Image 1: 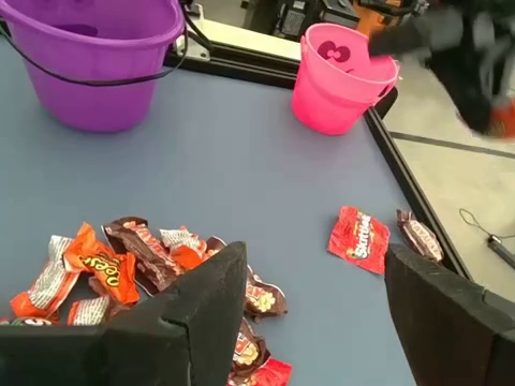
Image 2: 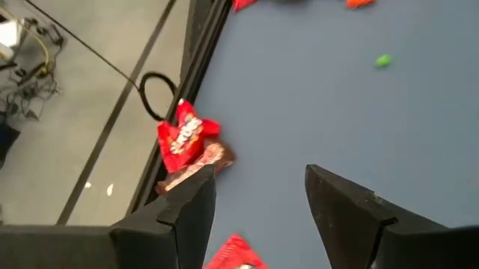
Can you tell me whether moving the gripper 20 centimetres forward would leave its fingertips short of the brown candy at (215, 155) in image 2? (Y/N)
N
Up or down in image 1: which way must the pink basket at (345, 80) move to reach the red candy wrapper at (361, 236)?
Down
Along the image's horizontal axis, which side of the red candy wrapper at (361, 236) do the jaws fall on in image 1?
Left
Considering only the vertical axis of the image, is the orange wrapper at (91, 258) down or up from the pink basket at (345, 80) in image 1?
Down
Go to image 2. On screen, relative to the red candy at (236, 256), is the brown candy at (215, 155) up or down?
Up
